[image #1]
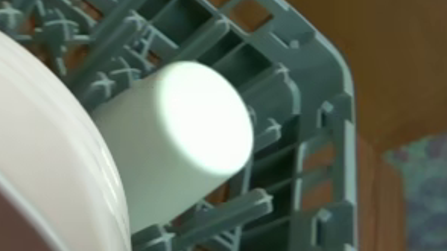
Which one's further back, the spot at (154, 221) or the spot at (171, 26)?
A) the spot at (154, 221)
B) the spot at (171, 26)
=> B
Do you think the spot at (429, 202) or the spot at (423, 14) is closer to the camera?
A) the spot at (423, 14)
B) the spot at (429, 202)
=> A
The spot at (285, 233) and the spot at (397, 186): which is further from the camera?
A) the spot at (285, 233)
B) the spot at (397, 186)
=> B
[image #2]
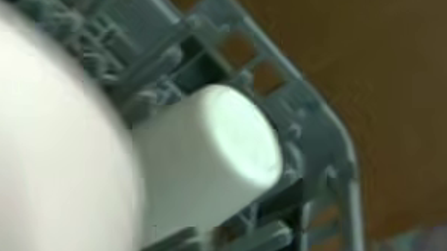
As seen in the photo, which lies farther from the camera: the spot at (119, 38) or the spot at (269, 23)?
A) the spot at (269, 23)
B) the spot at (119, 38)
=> A
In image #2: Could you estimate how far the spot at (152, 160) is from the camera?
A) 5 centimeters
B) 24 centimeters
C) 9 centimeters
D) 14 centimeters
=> B
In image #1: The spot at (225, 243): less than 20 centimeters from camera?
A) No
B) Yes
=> A
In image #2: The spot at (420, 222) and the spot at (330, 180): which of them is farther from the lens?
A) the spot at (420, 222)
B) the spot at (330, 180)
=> A
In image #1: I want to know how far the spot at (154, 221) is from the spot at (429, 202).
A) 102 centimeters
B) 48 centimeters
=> B
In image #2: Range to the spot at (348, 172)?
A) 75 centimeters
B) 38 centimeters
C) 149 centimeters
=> B
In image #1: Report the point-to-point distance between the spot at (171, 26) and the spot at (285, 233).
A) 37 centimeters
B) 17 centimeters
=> B
